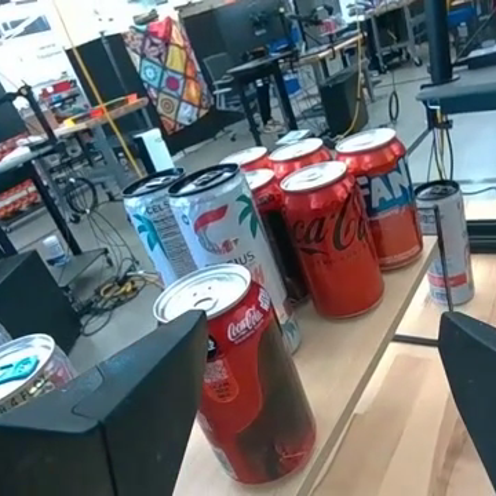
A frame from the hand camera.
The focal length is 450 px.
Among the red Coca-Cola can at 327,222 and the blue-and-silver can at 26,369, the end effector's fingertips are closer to the blue-and-silver can.
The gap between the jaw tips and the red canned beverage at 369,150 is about 29.8 centimetres.
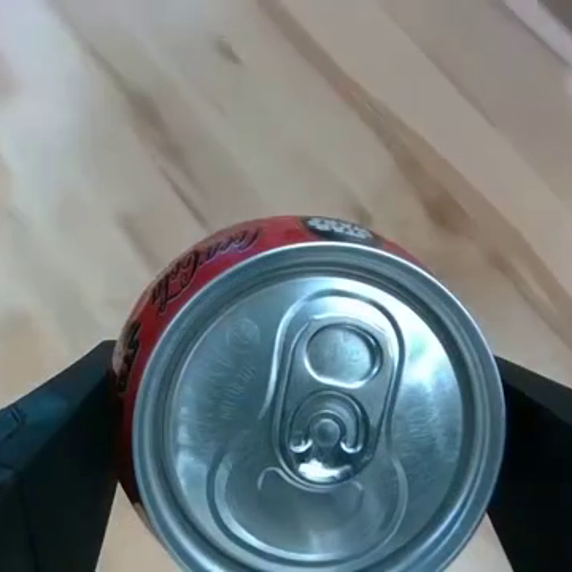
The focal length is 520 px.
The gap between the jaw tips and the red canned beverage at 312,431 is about 3.9 centimetres.
